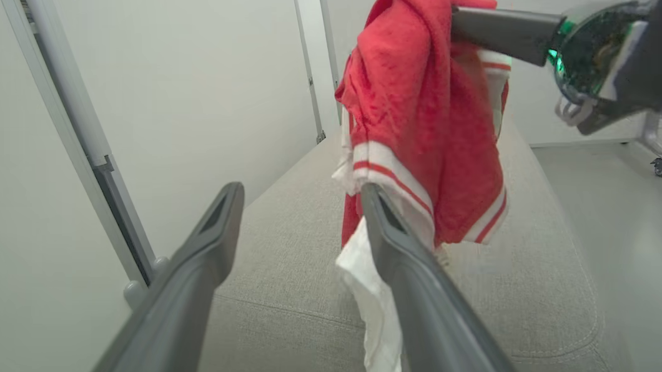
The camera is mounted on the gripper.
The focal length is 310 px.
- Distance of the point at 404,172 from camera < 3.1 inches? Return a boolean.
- False
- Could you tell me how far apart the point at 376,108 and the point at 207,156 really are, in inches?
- About 30.7 inches.
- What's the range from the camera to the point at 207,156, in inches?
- 33.1 inches from the camera.
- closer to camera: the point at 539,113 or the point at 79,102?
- The point at 79,102 is closer to the camera.
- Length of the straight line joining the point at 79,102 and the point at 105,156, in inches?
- The distance is about 4.4 inches.
